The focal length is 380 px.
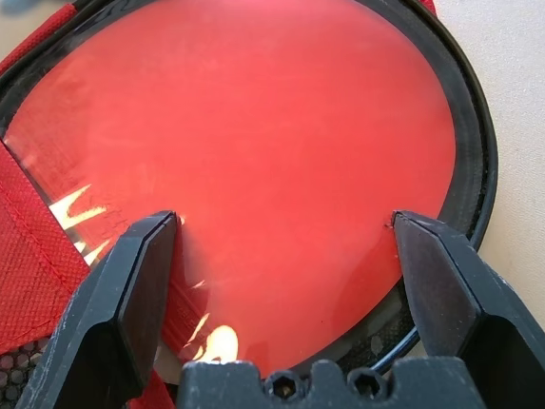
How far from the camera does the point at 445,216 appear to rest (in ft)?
0.442

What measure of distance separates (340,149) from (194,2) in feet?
0.314

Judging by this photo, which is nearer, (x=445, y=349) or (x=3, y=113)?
(x=445, y=349)

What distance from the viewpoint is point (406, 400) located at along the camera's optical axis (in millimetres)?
56

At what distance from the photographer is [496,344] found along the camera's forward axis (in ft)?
0.256

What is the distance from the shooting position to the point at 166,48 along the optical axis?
15.7 centimetres

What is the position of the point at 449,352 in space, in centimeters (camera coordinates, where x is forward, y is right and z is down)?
(8.7, 4.0, 3.4)

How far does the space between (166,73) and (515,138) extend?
0.453ft

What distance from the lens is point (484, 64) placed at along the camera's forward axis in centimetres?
15.7

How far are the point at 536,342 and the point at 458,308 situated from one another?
0.015 meters

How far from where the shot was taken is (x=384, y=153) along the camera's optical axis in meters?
0.144

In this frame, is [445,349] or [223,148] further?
[223,148]

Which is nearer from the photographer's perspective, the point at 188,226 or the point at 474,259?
the point at 474,259

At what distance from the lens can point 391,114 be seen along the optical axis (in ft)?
0.500

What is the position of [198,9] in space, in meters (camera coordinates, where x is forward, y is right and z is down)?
(0.165, -0.033, -0.087)

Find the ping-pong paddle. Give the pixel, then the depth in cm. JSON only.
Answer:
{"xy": [252, 157], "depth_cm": 14.0}

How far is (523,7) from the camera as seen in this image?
0.168 metres
